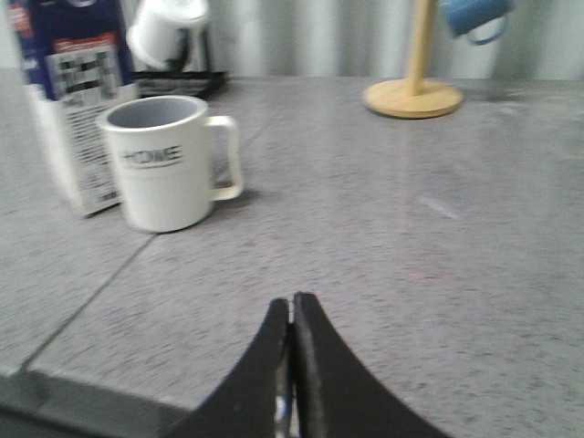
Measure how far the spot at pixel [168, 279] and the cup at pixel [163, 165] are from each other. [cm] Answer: About 8.8 cm apart.
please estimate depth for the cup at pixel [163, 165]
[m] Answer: That's 0.346 m.
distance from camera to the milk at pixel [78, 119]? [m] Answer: It's about 0.378 m away.
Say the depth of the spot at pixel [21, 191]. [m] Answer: 0.477 m.
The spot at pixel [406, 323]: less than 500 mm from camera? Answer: yes
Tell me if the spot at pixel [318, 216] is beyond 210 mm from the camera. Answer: yes
